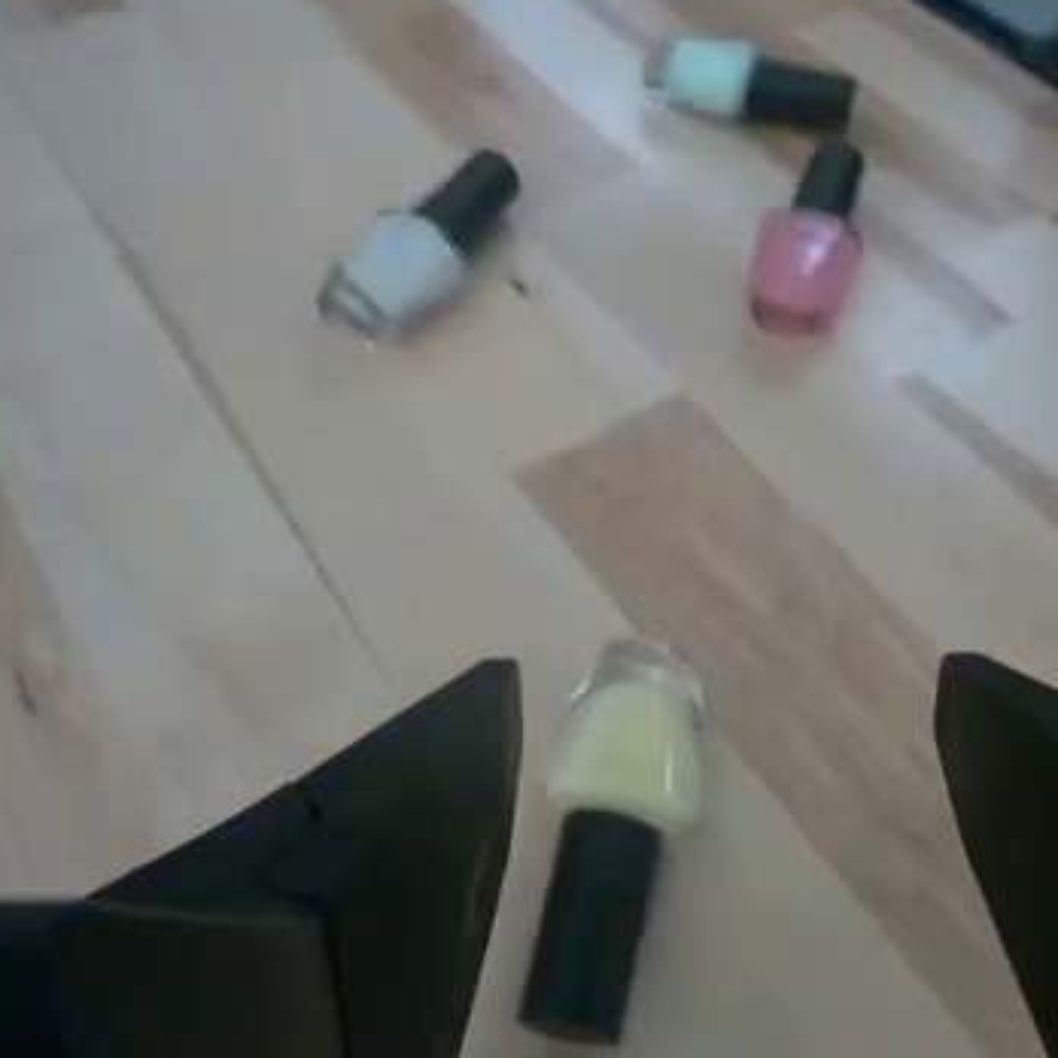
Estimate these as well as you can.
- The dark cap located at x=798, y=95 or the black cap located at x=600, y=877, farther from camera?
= dark cap
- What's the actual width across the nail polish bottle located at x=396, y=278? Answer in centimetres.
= 2.4
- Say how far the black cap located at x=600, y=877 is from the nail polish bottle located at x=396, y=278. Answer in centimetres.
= 14.6
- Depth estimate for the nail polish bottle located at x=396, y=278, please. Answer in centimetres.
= 23.0
